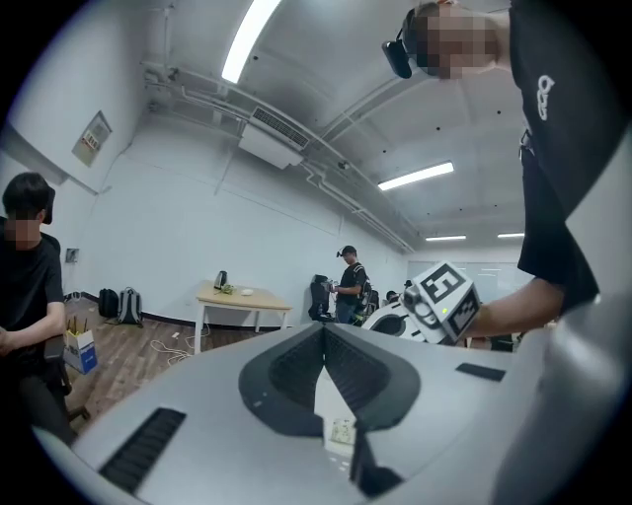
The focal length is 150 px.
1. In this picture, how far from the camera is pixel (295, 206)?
roughly 2.80m
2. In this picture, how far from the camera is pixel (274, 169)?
roughly 2.52m
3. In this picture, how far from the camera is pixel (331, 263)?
roughly 3.31m
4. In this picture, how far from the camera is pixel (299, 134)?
roughly 1.78m
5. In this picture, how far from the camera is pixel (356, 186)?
roughly 3.36m
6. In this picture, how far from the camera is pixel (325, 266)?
roughly 3.21m
